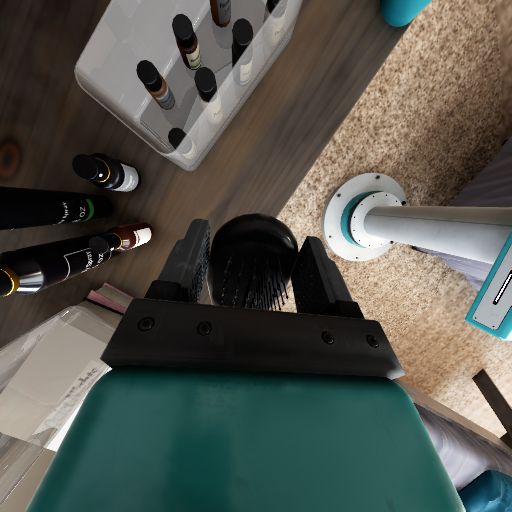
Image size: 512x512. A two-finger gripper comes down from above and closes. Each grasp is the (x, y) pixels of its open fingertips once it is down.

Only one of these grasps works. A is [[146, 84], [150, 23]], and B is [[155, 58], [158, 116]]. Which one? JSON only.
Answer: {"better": "B", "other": "finger_hits_object"}

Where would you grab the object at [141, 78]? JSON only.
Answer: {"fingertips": [[145, 100], [172, 77]]}

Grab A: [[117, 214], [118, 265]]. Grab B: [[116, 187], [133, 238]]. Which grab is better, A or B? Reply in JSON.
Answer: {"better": "A", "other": "slips"}

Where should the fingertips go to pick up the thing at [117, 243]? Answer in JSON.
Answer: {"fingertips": [[109, 222], [126, 256]]}

